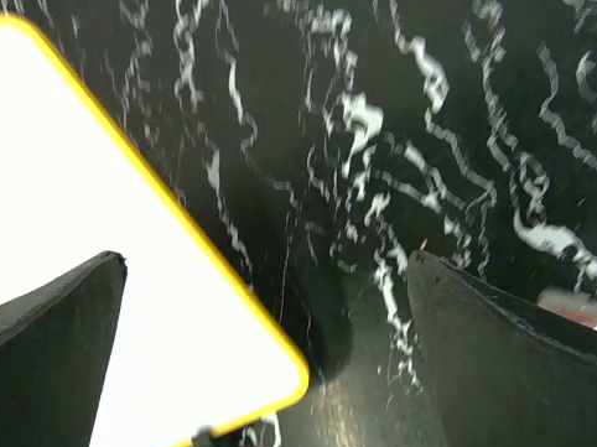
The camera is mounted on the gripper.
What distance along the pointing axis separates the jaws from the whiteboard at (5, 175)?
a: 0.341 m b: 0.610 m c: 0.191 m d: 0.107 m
d
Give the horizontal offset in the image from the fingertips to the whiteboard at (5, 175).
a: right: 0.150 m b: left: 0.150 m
b
